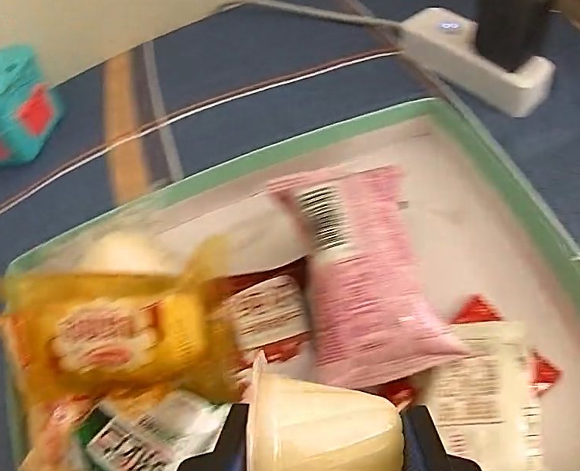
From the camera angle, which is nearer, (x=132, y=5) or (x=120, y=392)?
(x=120, y=392)

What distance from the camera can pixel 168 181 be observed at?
0.312 m

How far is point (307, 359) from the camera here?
202 mm

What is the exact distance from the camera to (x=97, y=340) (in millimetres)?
168

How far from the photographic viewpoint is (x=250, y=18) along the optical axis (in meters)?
0.430

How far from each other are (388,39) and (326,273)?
272 mm

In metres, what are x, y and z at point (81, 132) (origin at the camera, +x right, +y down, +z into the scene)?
(-0.176, -0.090, 0.371)

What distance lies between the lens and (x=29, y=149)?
0.362 metres

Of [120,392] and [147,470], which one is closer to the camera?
[147,470]

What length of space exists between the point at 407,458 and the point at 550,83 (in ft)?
1.090

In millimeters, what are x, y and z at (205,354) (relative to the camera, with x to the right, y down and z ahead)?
(-34, 47, 183)

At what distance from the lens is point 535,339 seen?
212mm

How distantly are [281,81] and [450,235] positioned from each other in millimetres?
183

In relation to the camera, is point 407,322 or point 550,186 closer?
point 407,322

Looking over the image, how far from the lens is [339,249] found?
0.613 ft

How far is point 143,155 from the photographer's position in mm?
331

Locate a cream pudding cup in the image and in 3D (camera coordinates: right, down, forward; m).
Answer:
(323,444), at (0.007, 0.047, 0.099)

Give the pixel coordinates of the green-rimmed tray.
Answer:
(564, 242)

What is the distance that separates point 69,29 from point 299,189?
0.349m
